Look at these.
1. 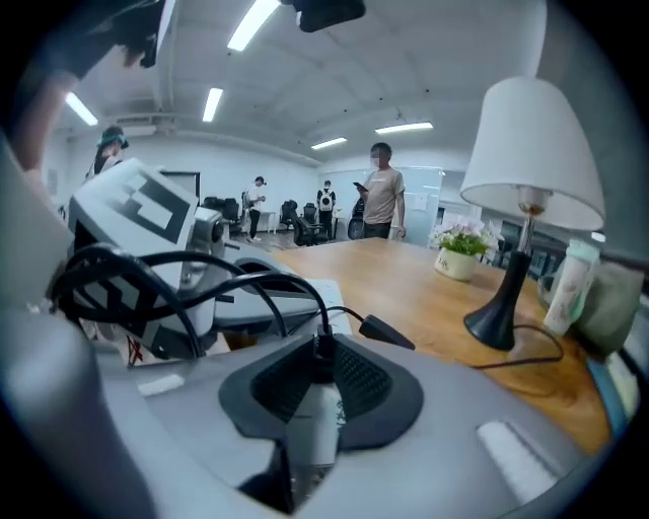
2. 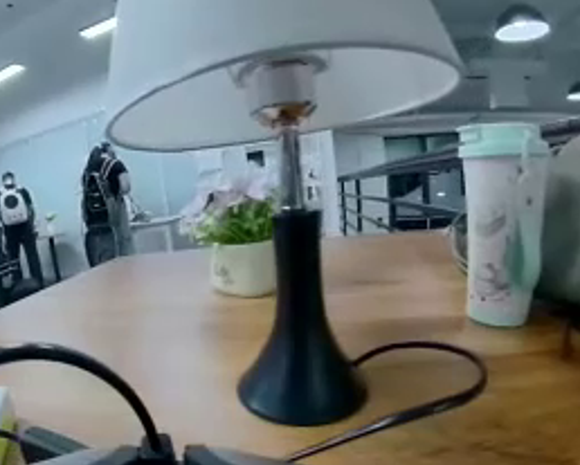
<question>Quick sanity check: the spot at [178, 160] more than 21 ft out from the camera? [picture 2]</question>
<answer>No.</answer>
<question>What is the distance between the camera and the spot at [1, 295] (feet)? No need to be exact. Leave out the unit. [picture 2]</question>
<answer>6</answer>
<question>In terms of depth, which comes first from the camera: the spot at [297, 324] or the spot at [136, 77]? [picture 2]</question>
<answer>spot at [136, 77]</answer>
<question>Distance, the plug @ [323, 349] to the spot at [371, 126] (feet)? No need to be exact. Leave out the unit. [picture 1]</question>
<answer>16</answer>
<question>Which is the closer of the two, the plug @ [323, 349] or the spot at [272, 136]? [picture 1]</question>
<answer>plug @ [323, 349]</answer>
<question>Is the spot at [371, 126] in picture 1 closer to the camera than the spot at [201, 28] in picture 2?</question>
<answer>No.</answer>
